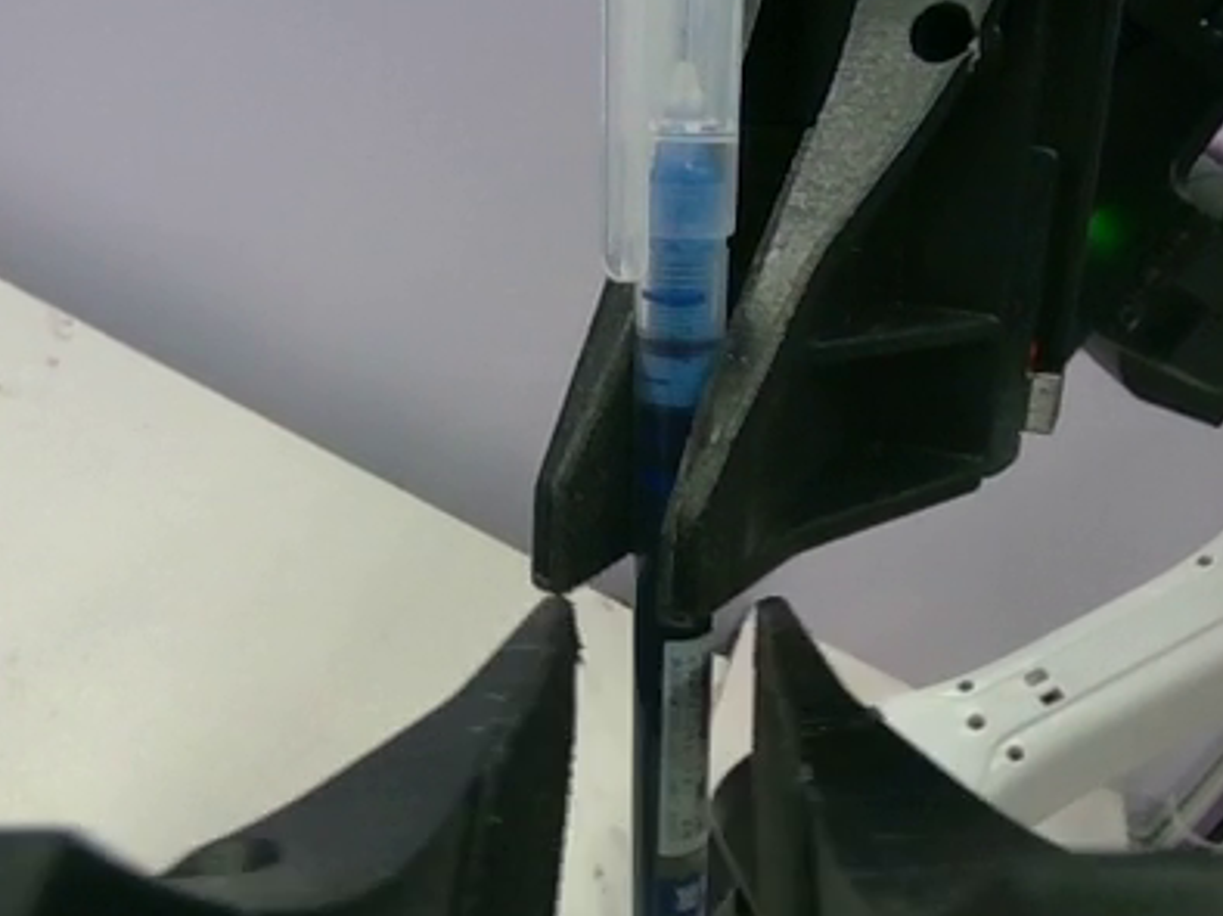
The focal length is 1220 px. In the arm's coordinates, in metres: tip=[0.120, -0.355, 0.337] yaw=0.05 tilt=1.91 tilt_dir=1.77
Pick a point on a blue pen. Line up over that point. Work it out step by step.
Blue pen: pixel (684, 104)
Going straight down, the gripper lands at: (653, 687)
Offset right in the image: about -0.023 m, after correcting for the viewing angle (in raw pixels, the point is right of the landing spot)
Offset up in the image: about 0.003 m
Image right, in the arm's axes = (cos(yaw), sin(yaw)) = (cos(0.05), sin(0.05)) = (0.999, 0.050)
Image up, in the arm's axes = (-sin(yaw), cos(yaw)) = (-0.050, 0.999)
Move = offset right * image right + offset up * image up = -0.023 * (0.999, 0.050) + 0.003 * (-0.050, 0.999) = (-0.023, 0.002) m
Goal = tip + move = (0.120, -0.355) + (-0.023, 0.002) = (0.097, -0.353) m
Length of the move = sqrt((-0.023)^2 + 0.002^2) = 0.023 m
Already lined up (within 0.02 m)? 0.023 >= 0.02, so no
